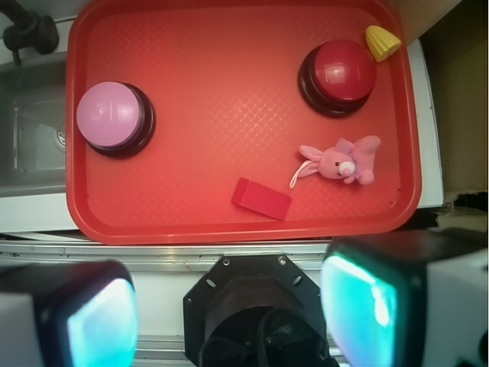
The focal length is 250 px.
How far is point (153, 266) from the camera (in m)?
0.284
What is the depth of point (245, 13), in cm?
30.0
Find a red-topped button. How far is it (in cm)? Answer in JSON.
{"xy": [339, 73], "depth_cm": 26.4}
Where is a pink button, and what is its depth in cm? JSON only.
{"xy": [111, 115], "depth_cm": 25.9}
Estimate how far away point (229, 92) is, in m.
0.296
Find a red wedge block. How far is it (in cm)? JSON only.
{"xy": [262, 198], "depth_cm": 28.2}
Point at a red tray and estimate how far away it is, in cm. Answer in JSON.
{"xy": [229, 233], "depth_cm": 28.0}
